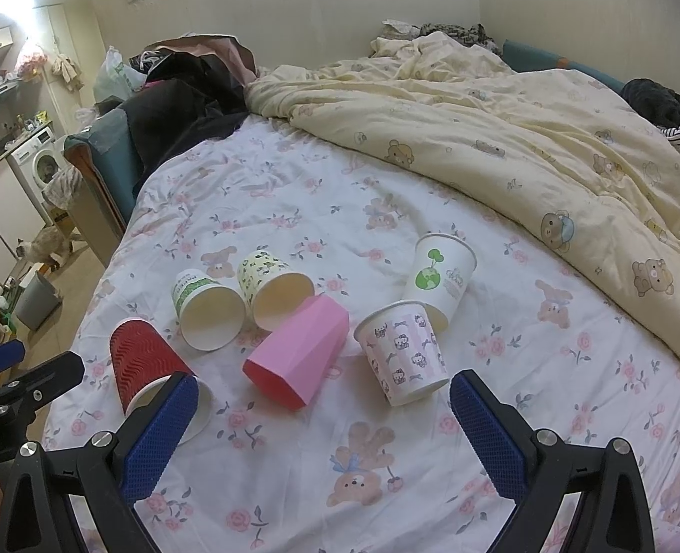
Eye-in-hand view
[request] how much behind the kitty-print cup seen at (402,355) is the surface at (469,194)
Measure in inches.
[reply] 7.9
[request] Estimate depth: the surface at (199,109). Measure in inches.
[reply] 34.8
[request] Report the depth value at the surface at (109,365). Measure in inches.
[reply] 11.2
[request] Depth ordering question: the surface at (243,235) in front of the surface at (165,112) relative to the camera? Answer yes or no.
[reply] yes
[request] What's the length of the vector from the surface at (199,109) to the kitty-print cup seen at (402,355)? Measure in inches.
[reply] 41.9
